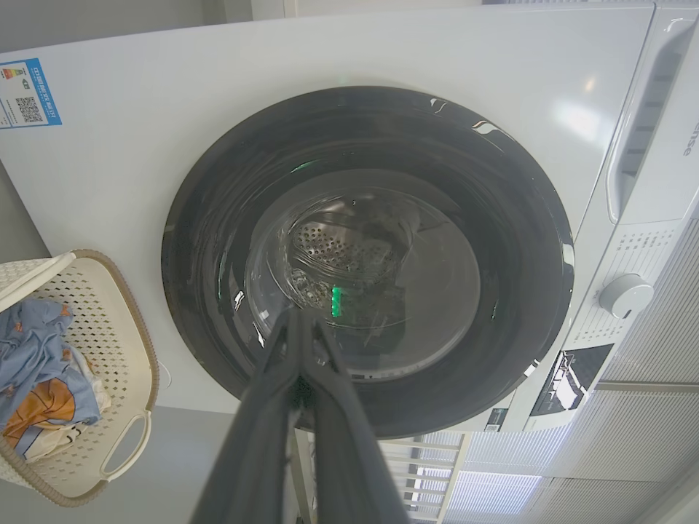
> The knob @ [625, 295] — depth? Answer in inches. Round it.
17 in
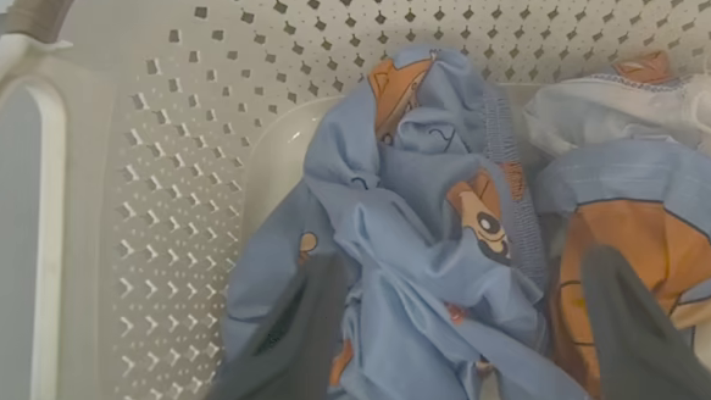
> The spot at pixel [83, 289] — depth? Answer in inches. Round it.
7 in
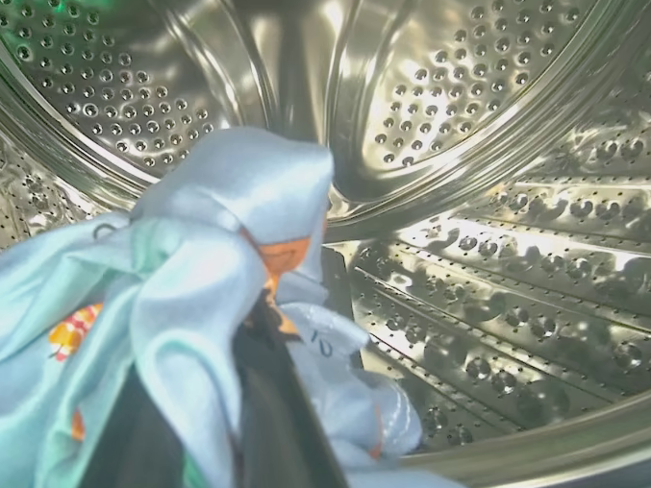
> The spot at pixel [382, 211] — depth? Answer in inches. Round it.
14 in
